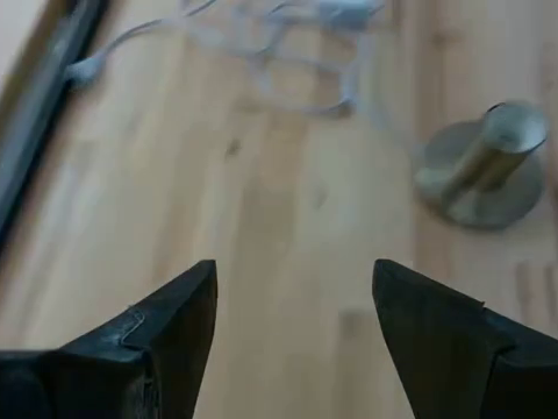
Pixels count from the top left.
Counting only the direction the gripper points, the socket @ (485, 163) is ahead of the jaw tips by 18.5 cm.
